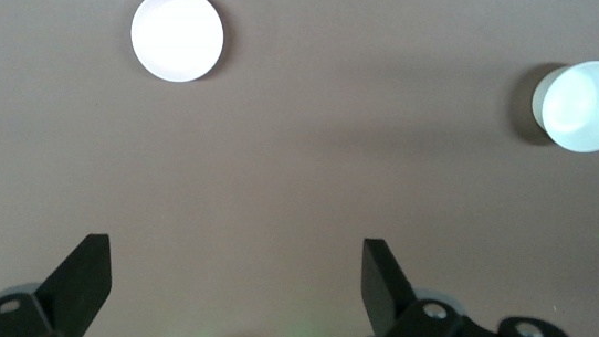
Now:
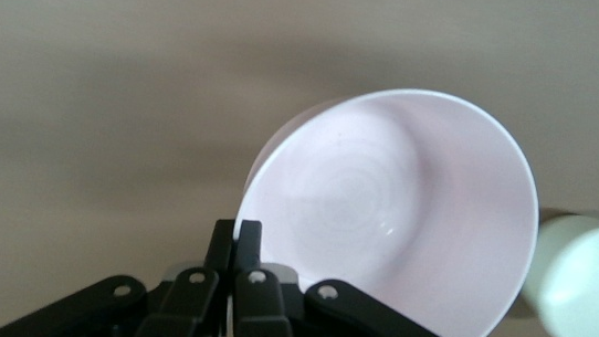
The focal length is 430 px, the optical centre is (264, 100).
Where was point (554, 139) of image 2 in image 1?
[538, 12]
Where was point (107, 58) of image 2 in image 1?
out of view
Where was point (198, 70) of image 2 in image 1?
out of view
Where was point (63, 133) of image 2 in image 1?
[233, 27]
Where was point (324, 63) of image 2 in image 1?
out of view
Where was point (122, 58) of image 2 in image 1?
out of view
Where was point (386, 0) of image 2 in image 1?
out of view
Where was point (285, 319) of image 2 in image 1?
on the gripper
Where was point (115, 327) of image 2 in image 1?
on the gripper
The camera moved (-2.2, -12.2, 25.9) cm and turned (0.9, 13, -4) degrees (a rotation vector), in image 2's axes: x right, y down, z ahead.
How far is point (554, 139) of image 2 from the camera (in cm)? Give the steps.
In image 1: (538, 12)
Lens distortion: small
With the camera's turn undone = (538, 12) rotated by (-0.9, -13, 4) degrees = (420, 42)
Disparity in x = 420 - 554 = -134 px
Pixels from centre = 420 - 264 = 156 px
Depth = (focal length * move right - pixels from centre * move ahead) / disparity = (430 * (-2.2) - 156 * 25.9) / (-134) = (-946 - 4040.4) / (-134) = -4986.4 / (-134) = 37.2 cm
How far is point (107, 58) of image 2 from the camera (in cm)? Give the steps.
In image 1: out of view, so can't triangulate
Depth by eye ~ 30.2 cm
